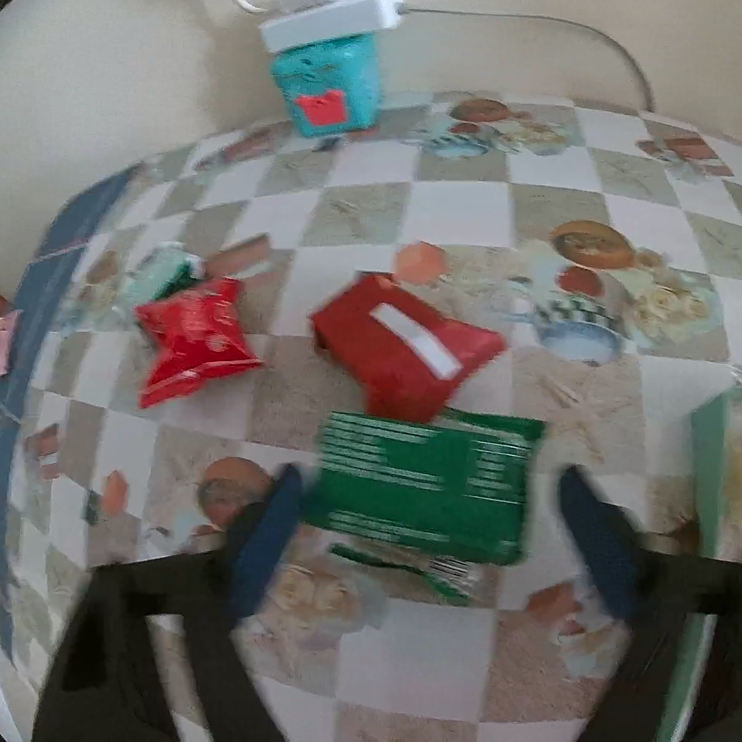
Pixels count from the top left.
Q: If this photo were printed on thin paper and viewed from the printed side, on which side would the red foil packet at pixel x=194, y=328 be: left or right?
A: left
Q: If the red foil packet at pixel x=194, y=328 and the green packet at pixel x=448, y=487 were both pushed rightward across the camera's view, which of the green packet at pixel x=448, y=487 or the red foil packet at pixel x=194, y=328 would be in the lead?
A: the green packet
